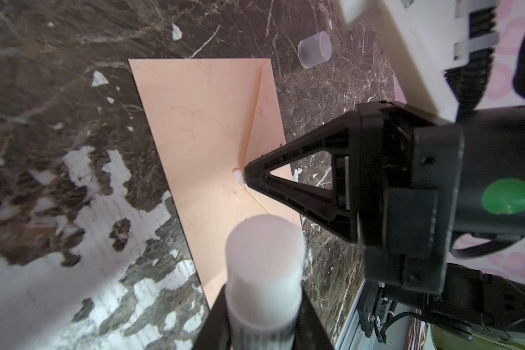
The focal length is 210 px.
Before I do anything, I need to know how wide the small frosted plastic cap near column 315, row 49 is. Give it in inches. 1.3 inches
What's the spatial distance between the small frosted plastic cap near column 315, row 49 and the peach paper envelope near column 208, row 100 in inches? 5.0 inches
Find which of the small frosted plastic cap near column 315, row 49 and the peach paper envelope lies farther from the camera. The small frosted plastic cap
